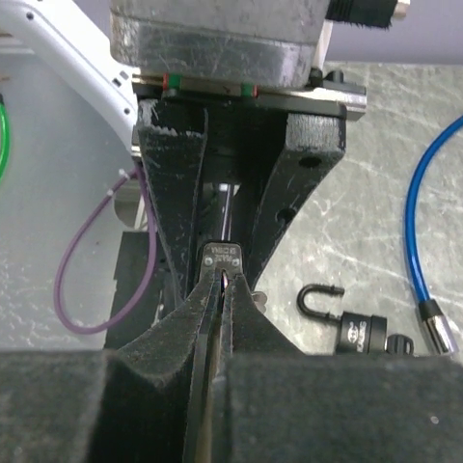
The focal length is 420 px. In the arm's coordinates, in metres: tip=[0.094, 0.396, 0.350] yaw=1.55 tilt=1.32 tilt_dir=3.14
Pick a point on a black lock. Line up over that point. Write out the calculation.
Black lock: pixel (361, 328)
Spot straight below the gripper: (260, 383)
Gap right in the picture ≈ 0.111 m
Gap up in the picture ≈ 0.051 m
Picture right, in the arm's axes = (cos(yaw), sin(yaw)) = (cos(1.55), sin(1.55)) = (0.021, 1.000)
Picture up, in the arm's axes = (-sin(yaw), cos(yaw)) = (-1.000, 0.021)
Move = gap right × picture right + gap up × picture up = 0.111 × (0.021, 1.000) + 0.051 × (-1.000, 0.021) = (-0.049, 0.112) m
New position = tip + move = (0.094, 0.396) + (-0.049, 0.112) = (0.045, 0.508) m
Length of the move = √((-0.049)² + 0.112²) = 0.122 m
Lined up already (within 0.02 m)? 0.122 ≥ 0.02, so no
